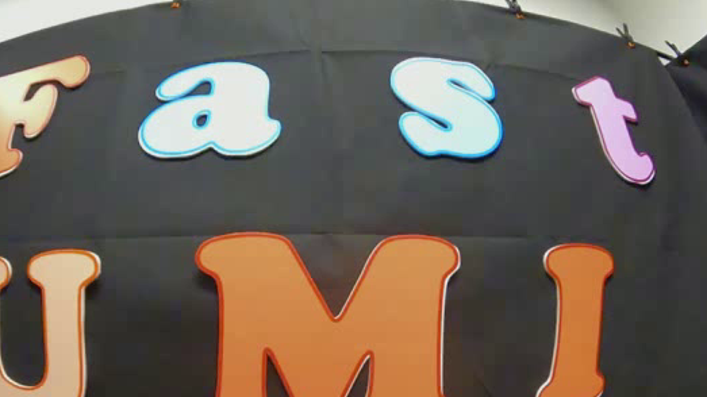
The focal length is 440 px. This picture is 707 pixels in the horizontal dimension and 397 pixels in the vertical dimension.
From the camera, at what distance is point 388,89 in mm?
759

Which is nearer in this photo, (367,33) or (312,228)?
(312,228)

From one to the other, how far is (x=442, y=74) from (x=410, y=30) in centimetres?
14.6

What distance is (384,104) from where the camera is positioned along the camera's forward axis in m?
0.743

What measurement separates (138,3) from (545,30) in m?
0.955

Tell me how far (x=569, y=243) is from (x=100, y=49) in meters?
0.980

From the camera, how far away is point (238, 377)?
1.698 ft

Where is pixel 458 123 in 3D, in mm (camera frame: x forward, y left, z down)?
(757, -190, -158)

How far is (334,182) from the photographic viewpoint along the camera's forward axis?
663 mm

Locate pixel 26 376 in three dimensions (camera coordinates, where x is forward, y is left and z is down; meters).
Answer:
(0.468, 0.498, 0.286)

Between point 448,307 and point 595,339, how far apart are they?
0.312 m

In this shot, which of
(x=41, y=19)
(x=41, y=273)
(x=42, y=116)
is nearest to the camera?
(x=41, y=273)

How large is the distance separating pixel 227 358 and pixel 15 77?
0.786 meters

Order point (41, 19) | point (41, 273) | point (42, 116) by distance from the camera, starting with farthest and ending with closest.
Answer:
point (41, 19) → point (42, 116) → point (41, 273)

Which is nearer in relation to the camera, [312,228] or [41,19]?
[312,228]

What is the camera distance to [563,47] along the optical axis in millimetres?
922

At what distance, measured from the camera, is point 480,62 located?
842mm

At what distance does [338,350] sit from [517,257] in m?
0.345

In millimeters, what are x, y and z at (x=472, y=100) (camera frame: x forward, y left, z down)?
(786, -227, -217)

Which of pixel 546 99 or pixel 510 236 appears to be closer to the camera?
pixel 510 236

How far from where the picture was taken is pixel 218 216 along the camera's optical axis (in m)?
0.605

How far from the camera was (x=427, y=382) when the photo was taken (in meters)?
0.576

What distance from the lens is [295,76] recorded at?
0.741 m
